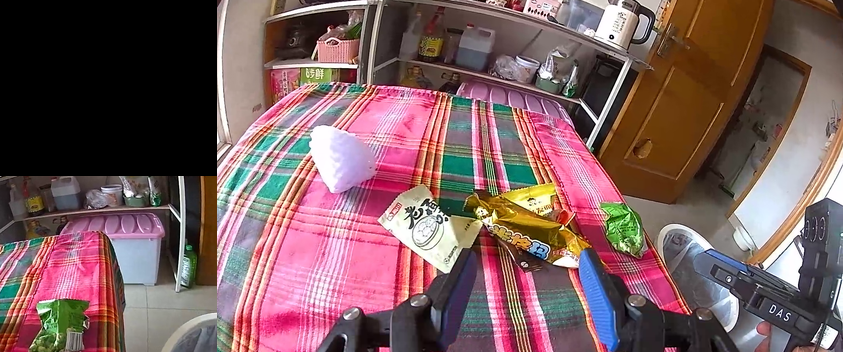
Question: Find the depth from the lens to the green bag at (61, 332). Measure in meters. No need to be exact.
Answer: 0.18 m

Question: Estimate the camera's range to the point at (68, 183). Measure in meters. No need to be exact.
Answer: 1.10 m

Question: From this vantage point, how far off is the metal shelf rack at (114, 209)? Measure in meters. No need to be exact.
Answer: 1.13 m

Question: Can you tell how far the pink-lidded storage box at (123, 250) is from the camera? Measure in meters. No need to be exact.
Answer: 1.00 m

